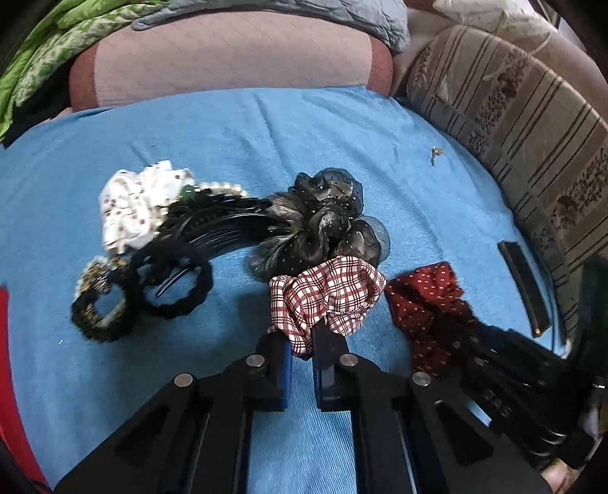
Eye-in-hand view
Prompt: At which pixel can you see a dark gauze scrunchie, and how far away, in centimeters? It may not be in the frame, in which case answer n/a.
Response: [323, 224], 14.0 cm

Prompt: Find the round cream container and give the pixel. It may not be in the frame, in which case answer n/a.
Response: n/a

Prompt: Find the depth of the white printed scrunchie. (Unit: centimeters)
It may not be in the frame, in which case answer n/a.
Response: 13.0 cm

